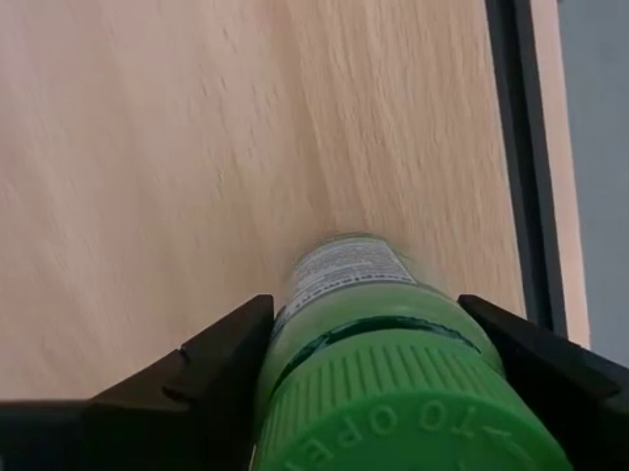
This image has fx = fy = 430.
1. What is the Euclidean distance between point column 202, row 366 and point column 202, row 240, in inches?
Around 3.3 inches.
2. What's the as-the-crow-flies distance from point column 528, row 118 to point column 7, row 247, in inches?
Around 7.5 inches.
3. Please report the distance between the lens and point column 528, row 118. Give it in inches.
Around 6.1 inches.
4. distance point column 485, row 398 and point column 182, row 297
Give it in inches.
Around 4.7 inches.
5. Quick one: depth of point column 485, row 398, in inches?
Around 2.1 inches.
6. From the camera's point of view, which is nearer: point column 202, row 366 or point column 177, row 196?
Point column 202, row 366.
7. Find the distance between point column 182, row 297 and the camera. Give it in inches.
Around 5.9 inches.
